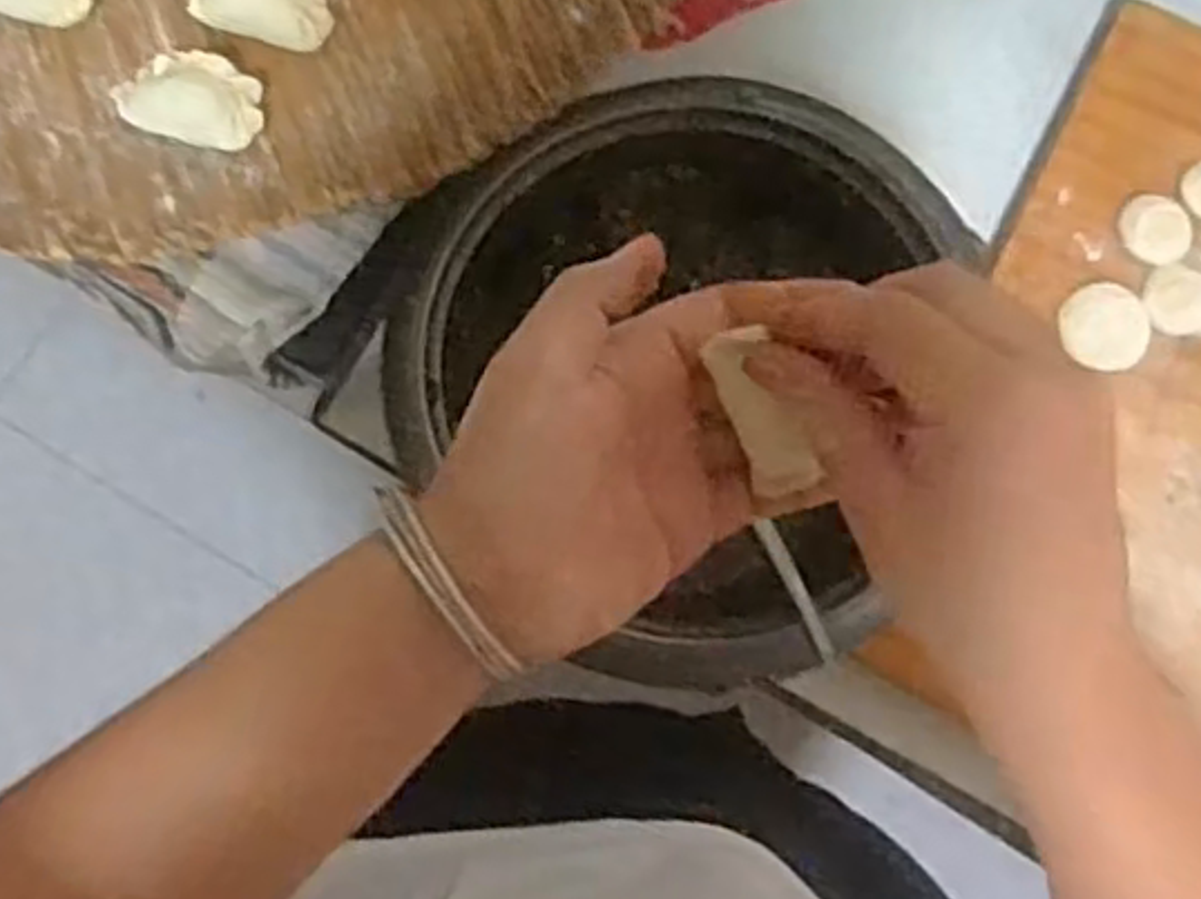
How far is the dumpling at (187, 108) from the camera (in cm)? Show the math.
Edges: (113, 87), (264, 127)
Real size: about 6.0 cm
Apparent size = sqrt((264 - 113)^2 + (127 - 87)^2) = 156 px
Focal length: about 1330 px
Distance from the camera = focal length * real size / apparent size = 1330 * 6.0 / 156 = 51.2 cm
